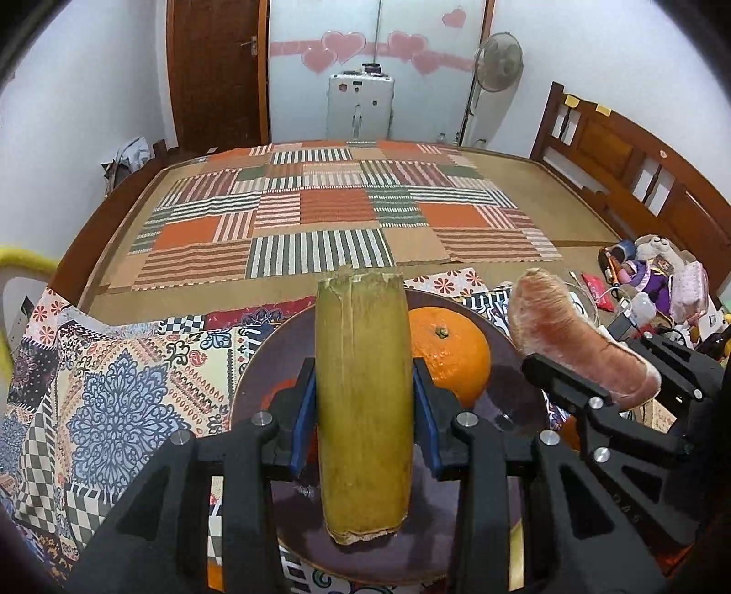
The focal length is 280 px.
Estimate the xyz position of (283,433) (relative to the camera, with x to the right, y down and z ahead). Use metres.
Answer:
(-0.024, 0.041, 0.074)

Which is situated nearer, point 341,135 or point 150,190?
point 150,190

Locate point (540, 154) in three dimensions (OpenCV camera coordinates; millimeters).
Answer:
(991, -805, 1229)

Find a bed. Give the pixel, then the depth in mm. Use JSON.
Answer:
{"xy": [343, 215], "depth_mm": 658}

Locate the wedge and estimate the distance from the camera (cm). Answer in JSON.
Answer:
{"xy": [571, 343], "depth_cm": 11.3}

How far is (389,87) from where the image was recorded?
123.6 centimetres

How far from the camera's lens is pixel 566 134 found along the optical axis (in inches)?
39.50

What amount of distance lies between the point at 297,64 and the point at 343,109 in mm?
543

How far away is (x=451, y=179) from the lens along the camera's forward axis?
874 millimetres

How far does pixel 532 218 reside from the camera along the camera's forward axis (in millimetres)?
770

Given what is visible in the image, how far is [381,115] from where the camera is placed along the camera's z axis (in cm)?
136.6

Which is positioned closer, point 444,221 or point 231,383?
point 231,383

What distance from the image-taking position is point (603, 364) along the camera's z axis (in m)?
0.100

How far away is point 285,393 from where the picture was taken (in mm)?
92

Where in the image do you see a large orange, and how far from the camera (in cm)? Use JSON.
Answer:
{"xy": [450, 352], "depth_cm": 13.4}

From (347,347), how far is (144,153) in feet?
6.158

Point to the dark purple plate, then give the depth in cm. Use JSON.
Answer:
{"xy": [261, 366], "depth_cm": 16.6}

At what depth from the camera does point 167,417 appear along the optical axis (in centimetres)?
15.1

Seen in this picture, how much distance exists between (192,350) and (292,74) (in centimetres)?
190.9

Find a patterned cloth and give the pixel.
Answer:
[114,379]

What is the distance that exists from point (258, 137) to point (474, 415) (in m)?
2.667

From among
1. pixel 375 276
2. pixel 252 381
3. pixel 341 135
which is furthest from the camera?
pixel 341 135
